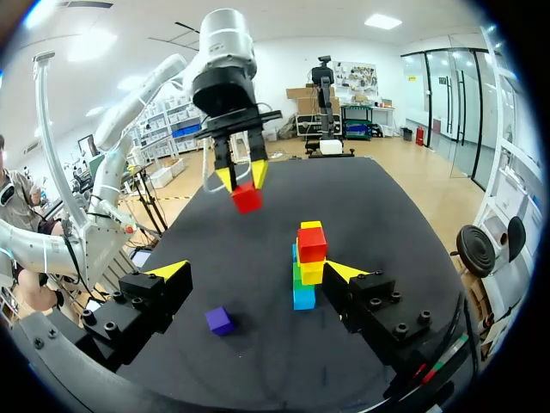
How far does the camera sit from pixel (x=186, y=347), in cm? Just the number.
18.5
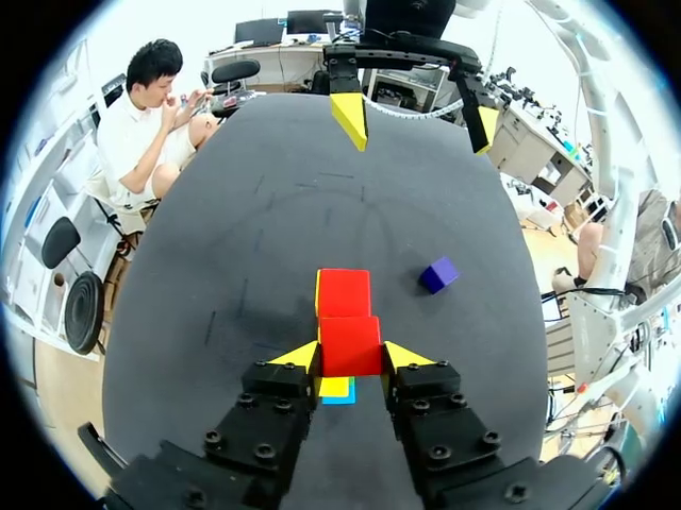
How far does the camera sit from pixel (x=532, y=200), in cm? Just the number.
144.1
